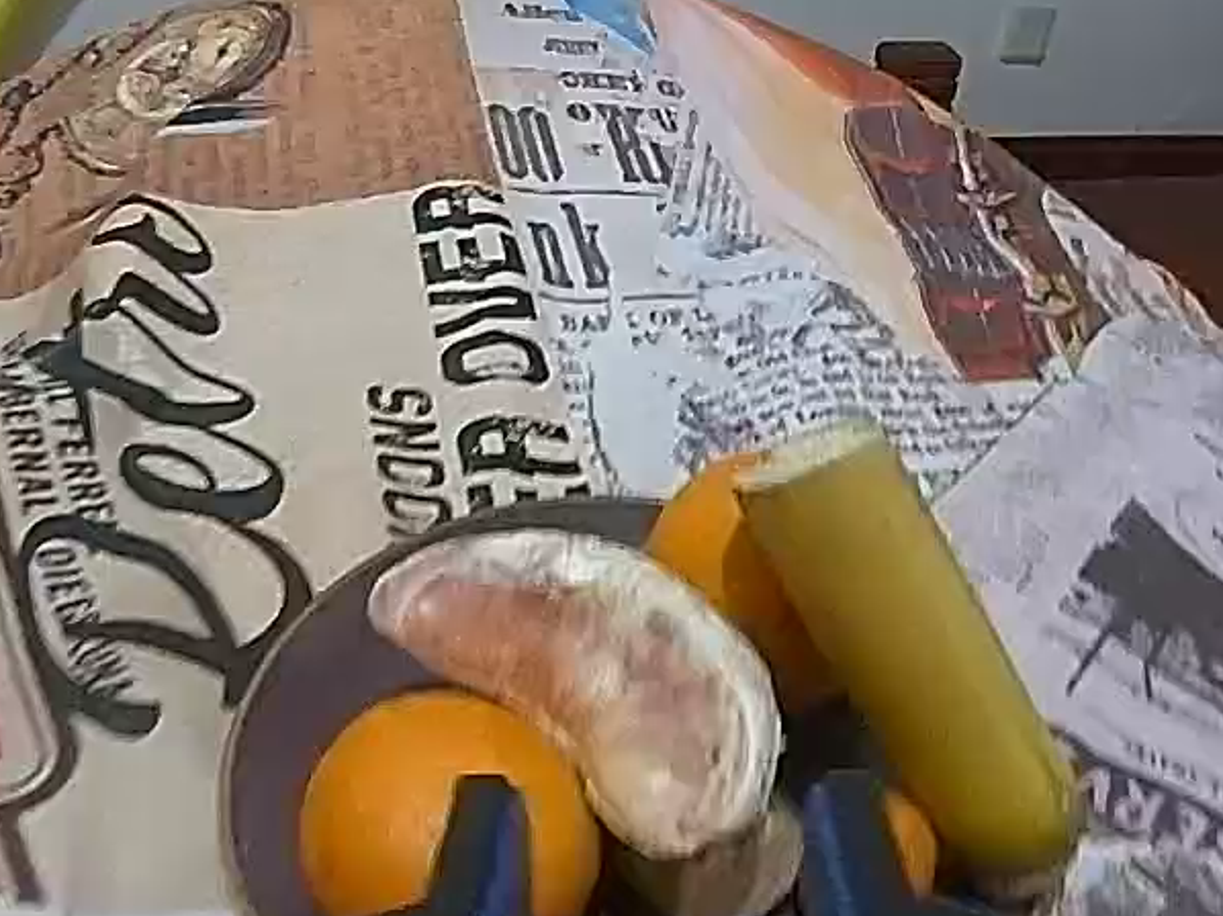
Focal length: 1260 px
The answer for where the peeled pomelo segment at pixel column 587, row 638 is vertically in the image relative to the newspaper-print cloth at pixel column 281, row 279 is down.
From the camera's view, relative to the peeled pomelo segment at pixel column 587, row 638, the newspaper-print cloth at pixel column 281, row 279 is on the left.
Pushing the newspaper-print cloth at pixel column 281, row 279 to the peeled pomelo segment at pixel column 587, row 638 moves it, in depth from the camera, closer
